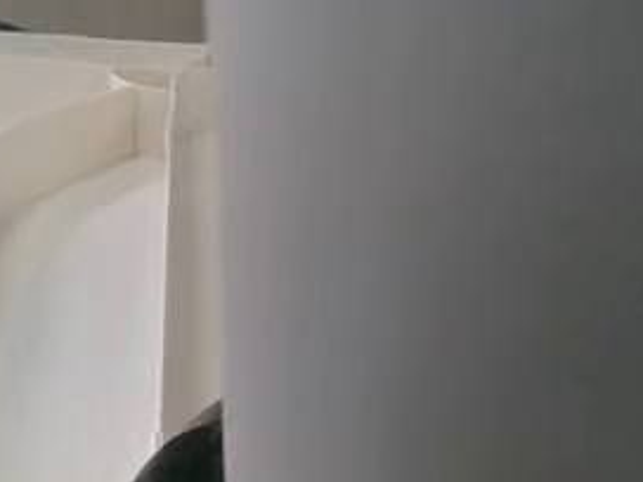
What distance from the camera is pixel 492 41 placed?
0.161 ft

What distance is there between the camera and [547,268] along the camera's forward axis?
0.166ft

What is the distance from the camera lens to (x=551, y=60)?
4.8cm

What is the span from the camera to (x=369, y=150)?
0.053 m

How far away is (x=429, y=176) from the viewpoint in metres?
0.052

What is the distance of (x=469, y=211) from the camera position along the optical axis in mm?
51

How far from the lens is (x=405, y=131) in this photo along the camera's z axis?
0.052 meters

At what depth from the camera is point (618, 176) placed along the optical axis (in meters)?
0.049
